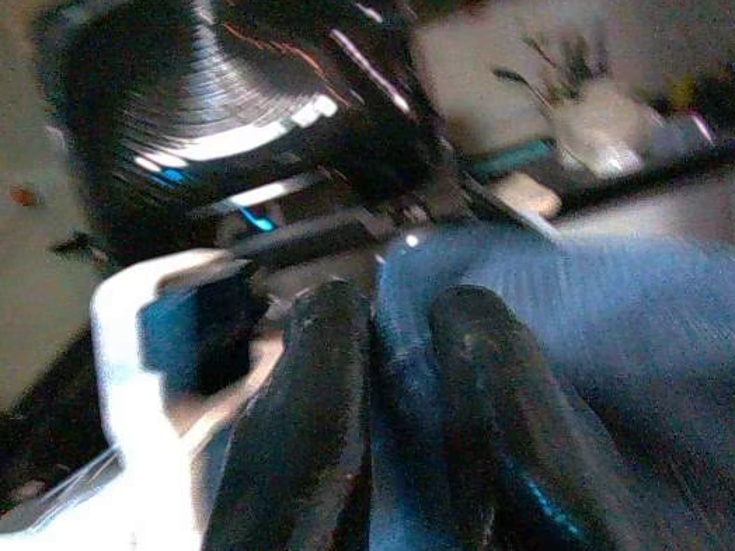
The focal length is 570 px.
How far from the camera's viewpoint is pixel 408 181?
2.348 feet

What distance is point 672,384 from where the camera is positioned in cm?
9.5

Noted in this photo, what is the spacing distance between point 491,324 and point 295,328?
0.03 metres

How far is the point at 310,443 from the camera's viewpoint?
60mm

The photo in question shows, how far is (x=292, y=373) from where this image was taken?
70 millimetres

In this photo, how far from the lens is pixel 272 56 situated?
25.81 inches

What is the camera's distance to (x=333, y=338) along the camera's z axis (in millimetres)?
76

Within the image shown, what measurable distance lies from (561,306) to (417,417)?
4.1 centimetres

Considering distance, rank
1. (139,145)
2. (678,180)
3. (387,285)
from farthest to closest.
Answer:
(678,180)
(139,145)
(387,285)

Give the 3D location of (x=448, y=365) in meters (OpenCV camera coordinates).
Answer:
(0.011, 0.012, 0.077)

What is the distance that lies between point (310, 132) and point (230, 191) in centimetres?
12.3

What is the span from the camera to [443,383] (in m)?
0.08

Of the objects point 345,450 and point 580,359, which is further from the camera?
point 580,359

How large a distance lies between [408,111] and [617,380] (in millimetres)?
625

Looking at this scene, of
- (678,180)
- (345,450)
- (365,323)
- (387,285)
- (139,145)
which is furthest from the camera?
(678,180)

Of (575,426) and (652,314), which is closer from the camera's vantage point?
(575,426)

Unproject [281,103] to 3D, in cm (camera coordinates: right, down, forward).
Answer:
(-10.2, -20.3, 66.6)

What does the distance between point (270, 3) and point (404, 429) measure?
66.5 cm

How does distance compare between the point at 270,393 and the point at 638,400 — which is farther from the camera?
the point at 638,400

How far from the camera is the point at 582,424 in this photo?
6.4 cm

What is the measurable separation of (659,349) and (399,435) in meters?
0.05

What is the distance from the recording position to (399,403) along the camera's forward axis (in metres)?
0.08

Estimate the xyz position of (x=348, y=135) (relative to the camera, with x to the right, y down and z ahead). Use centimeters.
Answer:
(-2.4, -16.8, 68.0)
